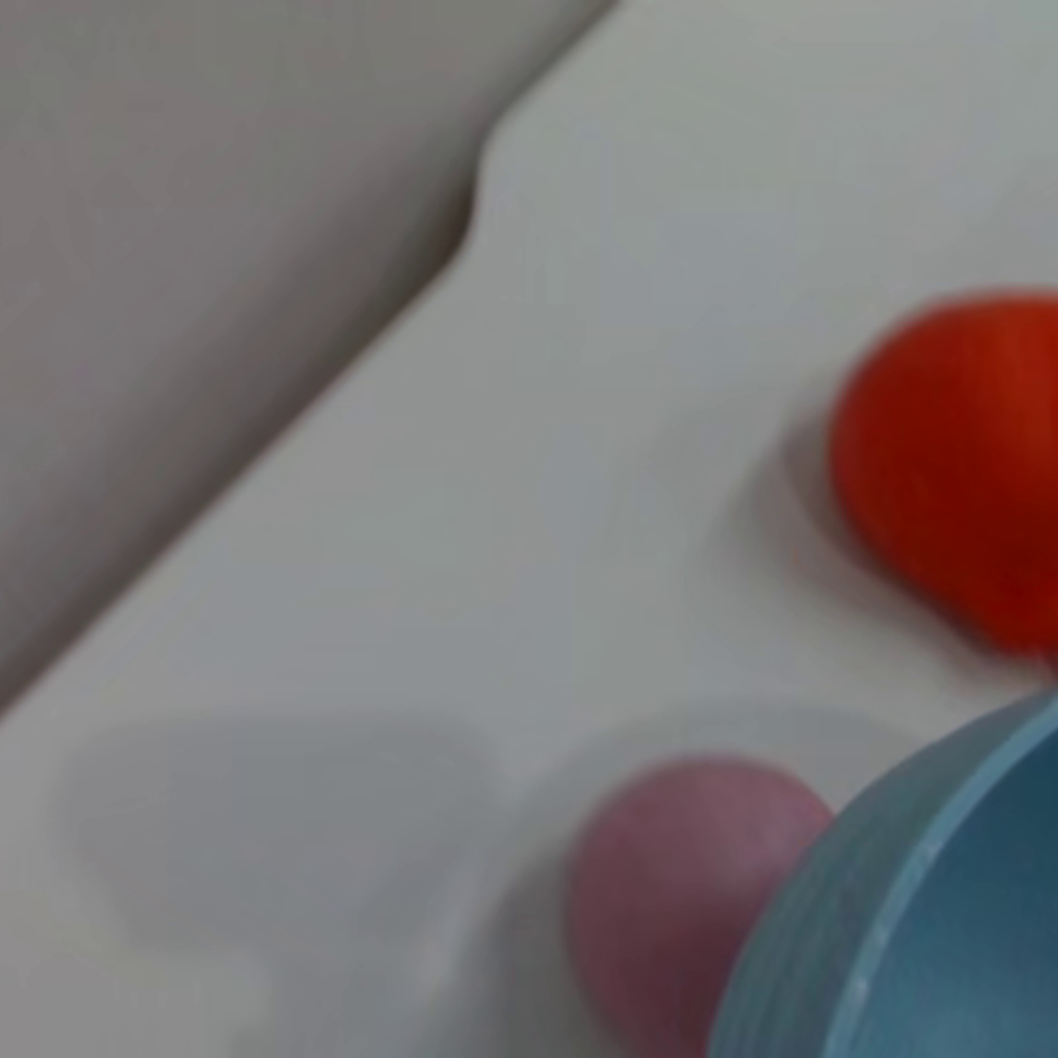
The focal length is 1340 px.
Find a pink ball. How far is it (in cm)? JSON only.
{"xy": [684, 893], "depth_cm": 26.4}
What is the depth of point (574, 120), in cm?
43.5
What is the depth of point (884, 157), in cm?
41.4
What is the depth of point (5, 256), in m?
0.301
